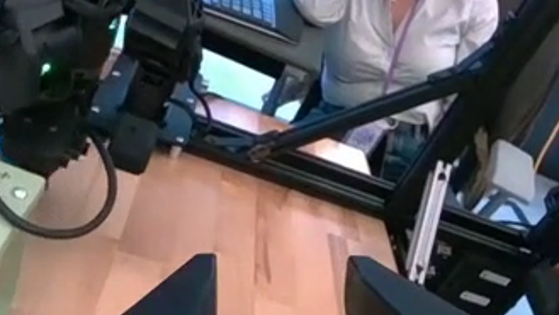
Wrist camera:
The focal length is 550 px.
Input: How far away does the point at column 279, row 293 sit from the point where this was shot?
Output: 22.1 in
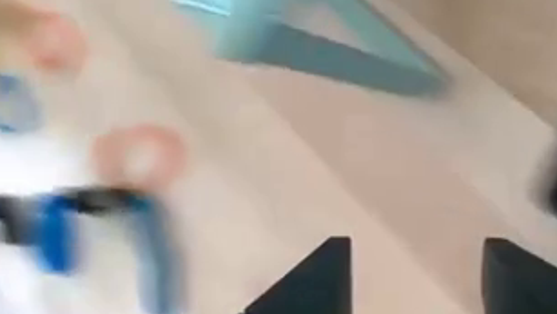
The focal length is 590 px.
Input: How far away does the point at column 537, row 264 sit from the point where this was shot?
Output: 3.4 in
